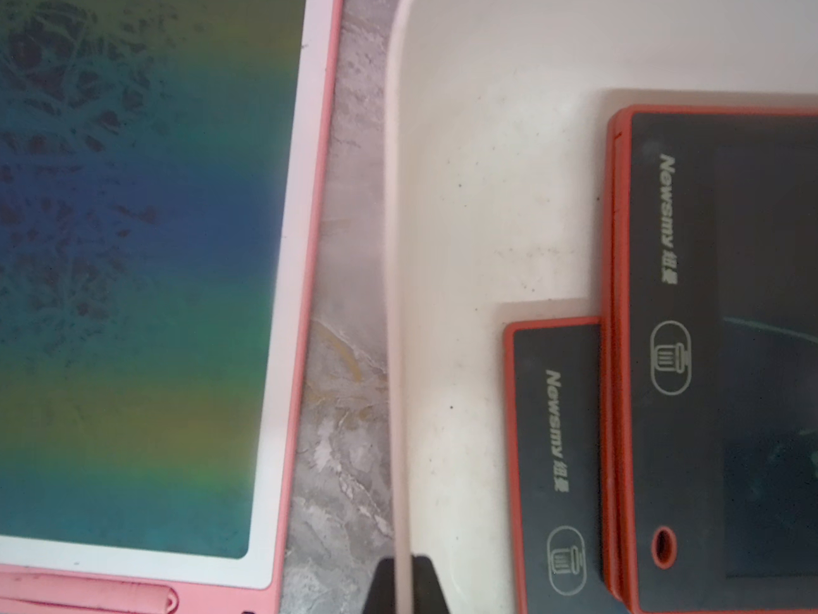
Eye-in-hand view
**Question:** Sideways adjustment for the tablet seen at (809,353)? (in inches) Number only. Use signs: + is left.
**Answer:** -5.0

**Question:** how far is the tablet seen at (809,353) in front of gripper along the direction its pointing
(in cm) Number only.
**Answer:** 5.4

